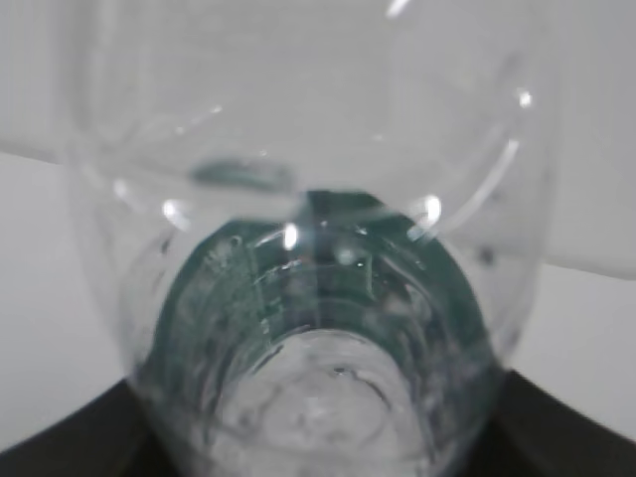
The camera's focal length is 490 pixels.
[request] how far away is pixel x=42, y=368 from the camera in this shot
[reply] 32.4 centimeters
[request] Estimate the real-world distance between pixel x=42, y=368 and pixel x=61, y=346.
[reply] 2.0 centimeters
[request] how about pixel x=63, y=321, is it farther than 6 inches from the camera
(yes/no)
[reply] yes
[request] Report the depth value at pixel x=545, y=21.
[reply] 39.6 centimeters
